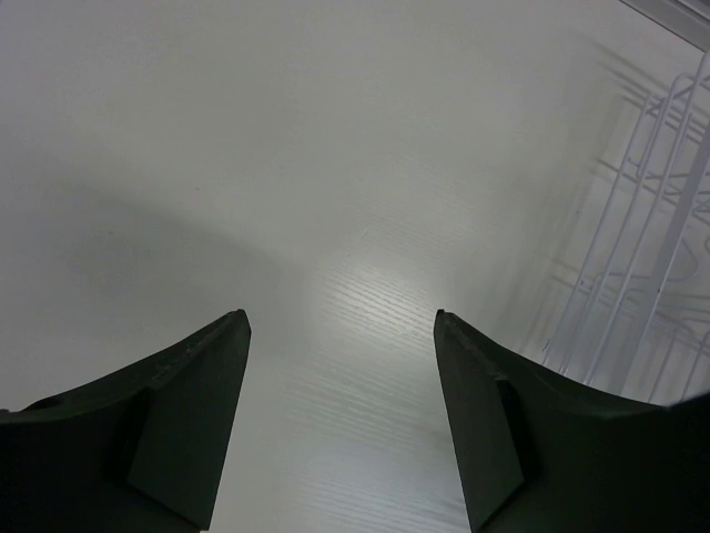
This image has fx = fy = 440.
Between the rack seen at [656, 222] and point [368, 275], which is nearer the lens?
point [368, 275]
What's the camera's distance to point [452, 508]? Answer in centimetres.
34.4 cm
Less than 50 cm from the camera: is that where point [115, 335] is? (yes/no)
yes
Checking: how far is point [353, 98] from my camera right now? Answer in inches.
12.8 in
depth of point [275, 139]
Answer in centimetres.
31.5 cm
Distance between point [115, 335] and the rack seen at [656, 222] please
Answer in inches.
17.6 in
